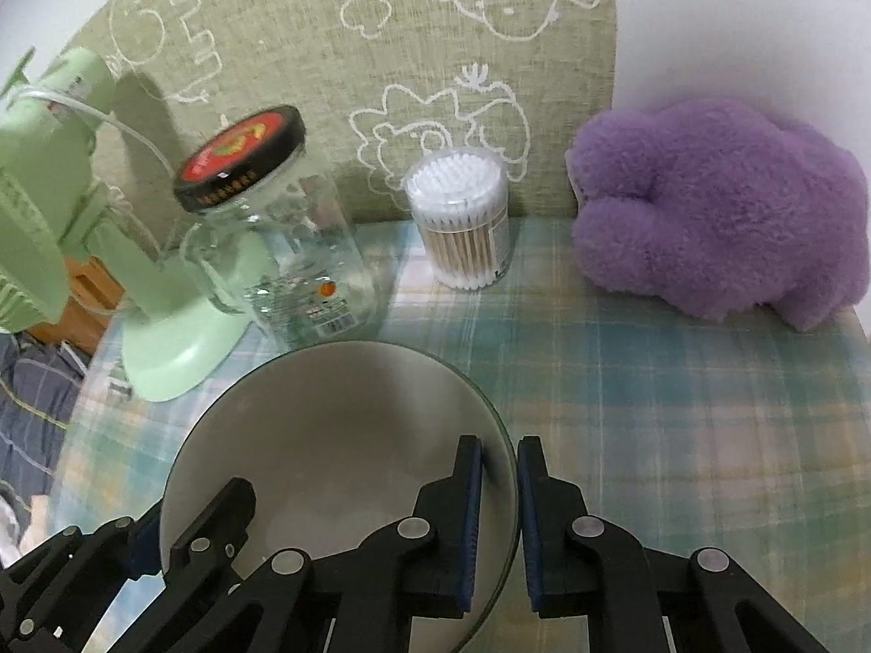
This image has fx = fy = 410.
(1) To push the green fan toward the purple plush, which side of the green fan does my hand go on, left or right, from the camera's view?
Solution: left
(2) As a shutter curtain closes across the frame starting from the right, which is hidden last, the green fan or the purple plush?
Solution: the green fan
